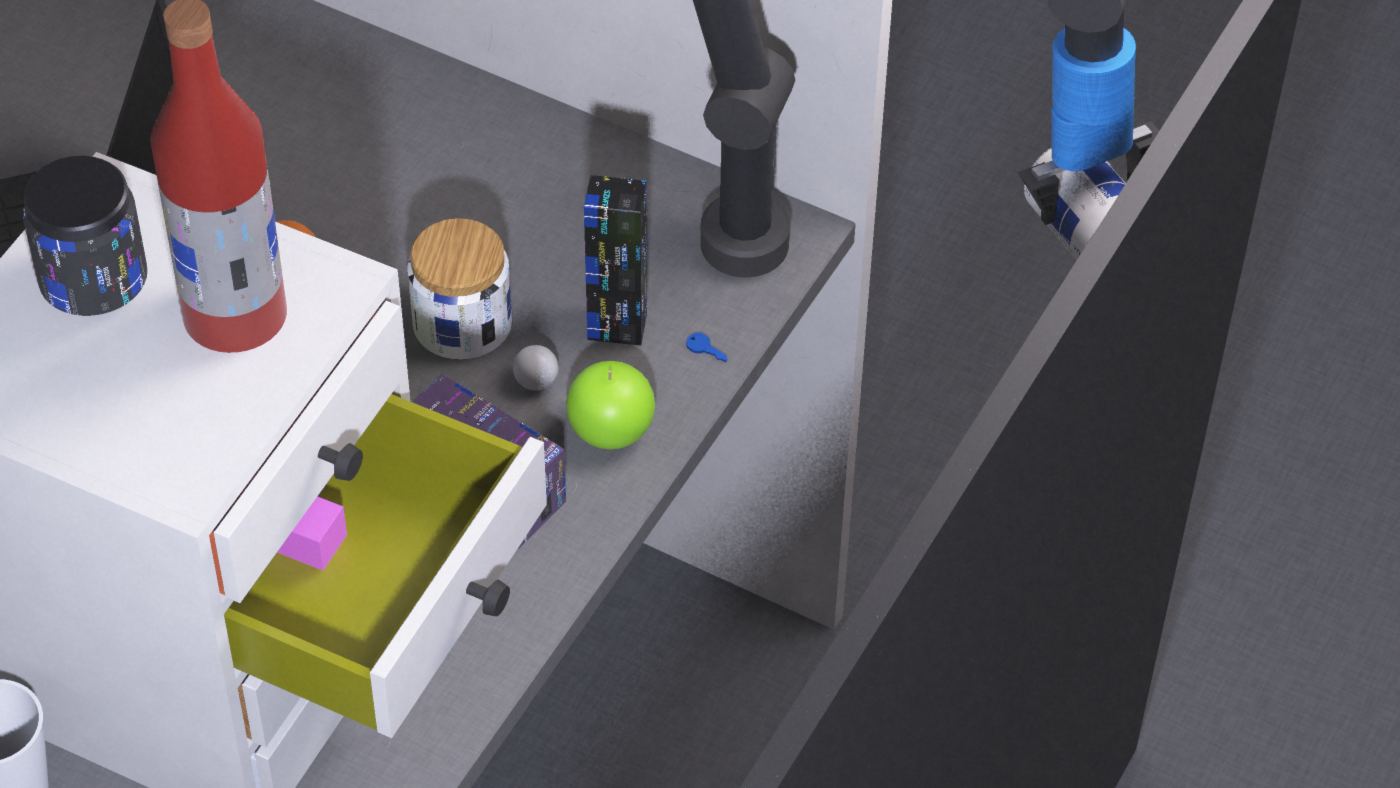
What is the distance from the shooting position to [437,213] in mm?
2867

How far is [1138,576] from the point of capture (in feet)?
9.288

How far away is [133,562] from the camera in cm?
221.2

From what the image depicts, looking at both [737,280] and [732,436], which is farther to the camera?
[732,436]

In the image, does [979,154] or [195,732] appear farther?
[979,154]

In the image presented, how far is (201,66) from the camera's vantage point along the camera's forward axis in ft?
6.750

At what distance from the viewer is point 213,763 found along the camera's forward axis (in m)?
2.388

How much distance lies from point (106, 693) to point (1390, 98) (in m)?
2.082

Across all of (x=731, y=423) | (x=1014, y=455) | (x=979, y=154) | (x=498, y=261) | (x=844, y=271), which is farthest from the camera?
(x=979, y=154)

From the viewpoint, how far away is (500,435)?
260.9cm

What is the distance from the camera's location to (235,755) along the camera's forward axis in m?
2.360

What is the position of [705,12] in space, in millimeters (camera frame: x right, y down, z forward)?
(5, -319, 2602)

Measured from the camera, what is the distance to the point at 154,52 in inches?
109.17

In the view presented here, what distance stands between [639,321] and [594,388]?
4.59 inches

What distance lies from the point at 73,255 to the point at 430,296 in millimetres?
531

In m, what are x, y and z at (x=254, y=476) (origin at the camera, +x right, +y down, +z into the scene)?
(-0.317, 0.059, 2.214)

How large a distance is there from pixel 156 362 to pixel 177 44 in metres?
0.292
